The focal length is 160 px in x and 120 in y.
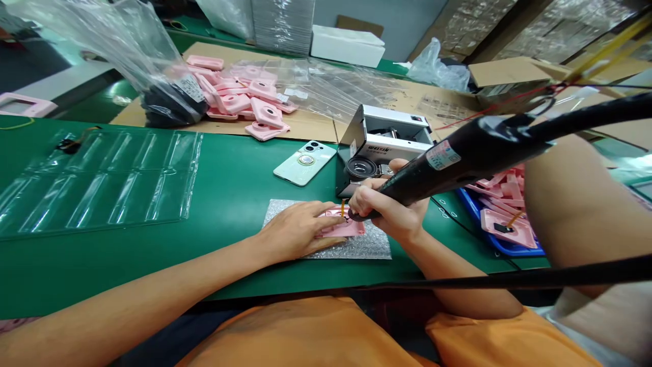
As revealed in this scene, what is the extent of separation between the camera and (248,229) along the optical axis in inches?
10.24

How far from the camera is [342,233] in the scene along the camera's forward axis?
0.270 metres

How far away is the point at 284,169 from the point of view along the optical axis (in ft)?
1.094

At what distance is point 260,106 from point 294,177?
22.1cm

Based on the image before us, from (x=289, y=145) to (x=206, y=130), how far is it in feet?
0.646

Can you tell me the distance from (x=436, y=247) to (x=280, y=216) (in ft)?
0.696

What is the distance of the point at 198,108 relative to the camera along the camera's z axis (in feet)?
1.136

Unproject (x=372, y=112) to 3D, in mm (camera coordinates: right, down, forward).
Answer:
(89, -166, 269)

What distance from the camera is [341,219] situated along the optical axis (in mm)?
267

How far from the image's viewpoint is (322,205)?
26.4 centimetres

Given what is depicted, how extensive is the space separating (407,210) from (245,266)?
0.196 meters

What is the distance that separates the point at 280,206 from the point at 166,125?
0.355 metres

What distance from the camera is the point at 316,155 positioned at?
0.372 m

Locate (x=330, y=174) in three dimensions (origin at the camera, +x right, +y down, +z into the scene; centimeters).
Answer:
(2.4, -3.5, 35.8)

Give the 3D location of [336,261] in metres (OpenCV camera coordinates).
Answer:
(0.026, 0.158, 0.251)

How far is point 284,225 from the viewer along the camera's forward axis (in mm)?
219

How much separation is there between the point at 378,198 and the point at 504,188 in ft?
1.433

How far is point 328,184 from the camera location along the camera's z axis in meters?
0.344
